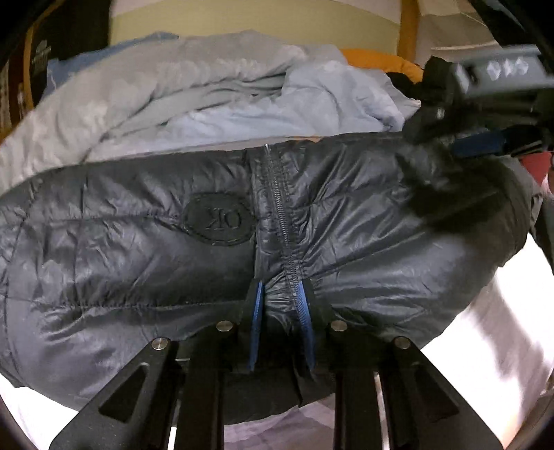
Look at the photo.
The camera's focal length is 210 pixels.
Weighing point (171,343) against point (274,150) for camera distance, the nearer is point (171,343).
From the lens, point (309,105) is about 384 mm away.
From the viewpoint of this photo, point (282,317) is 114 mm away.
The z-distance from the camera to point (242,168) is 141 mm.
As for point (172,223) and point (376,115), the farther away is point (376,115).
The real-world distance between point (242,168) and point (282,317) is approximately 100 mm.
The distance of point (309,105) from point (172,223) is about 397 mm.
